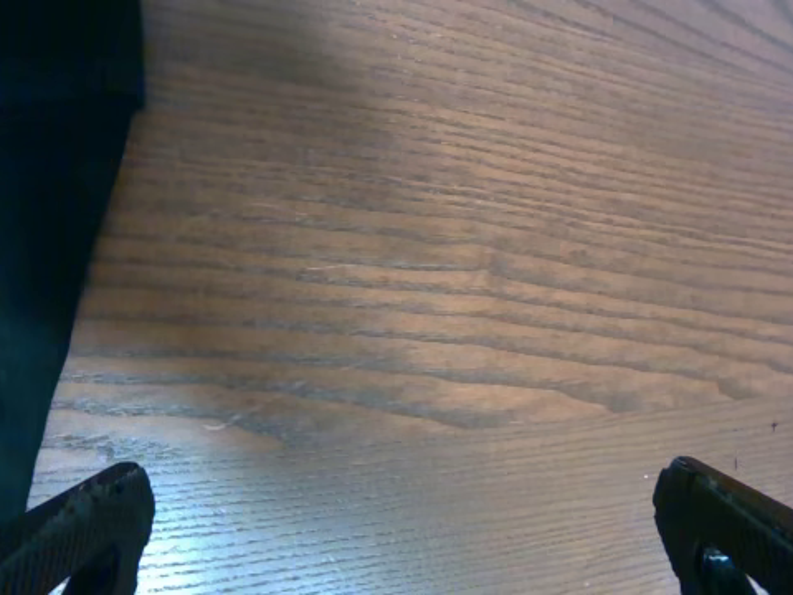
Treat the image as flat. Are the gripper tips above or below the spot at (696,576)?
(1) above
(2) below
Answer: 1
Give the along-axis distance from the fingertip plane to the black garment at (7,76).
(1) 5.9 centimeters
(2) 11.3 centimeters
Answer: 2
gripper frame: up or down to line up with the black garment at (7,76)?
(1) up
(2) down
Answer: 1
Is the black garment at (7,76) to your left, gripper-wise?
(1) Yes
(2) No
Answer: 1
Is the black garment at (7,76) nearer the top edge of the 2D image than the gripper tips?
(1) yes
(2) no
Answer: 1
